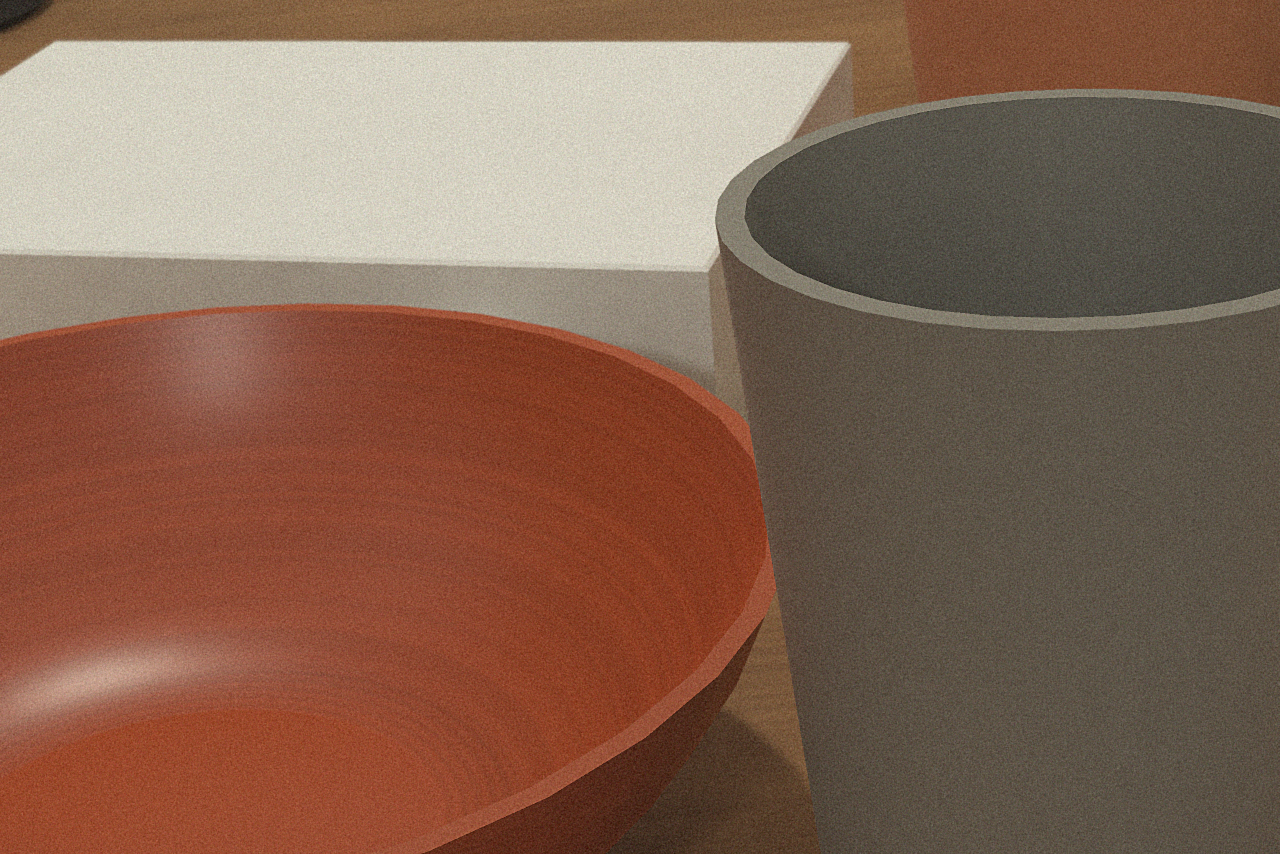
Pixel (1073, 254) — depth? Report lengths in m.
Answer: ~0.294 m
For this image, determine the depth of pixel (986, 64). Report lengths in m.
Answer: ~0.440 m
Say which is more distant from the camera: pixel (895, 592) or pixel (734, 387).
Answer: pixel (734, 387)
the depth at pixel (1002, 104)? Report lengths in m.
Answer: ~0.288 m
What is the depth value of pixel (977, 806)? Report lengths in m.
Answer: ~0.257 m
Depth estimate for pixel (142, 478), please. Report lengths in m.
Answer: ~0.414 m
